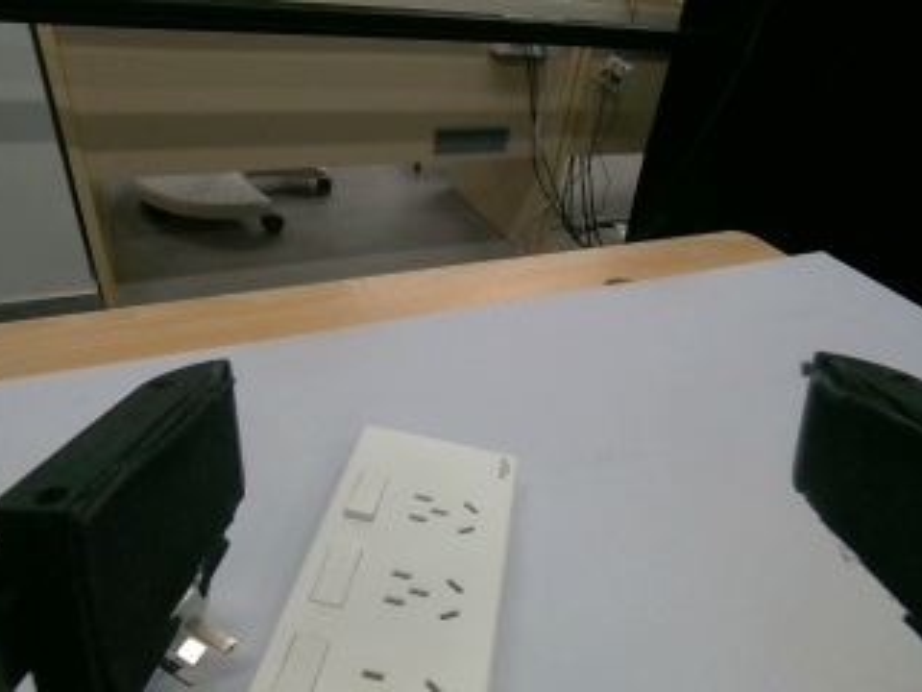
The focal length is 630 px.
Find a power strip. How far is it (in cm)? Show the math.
Location: (390, 612)
Edges: (305, 558), (500, 582)
Span in the image = √((500 − 305)² + (582 − 558)²) = 196 px
Physical span ≈ 8.4 cm
Distance = focal length × physical span ÷ span in the image = 630 × 8.4 ÷ 196 = 27.0 cm
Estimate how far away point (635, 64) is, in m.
1.672
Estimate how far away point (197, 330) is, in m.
0.456
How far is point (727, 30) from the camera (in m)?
1.378
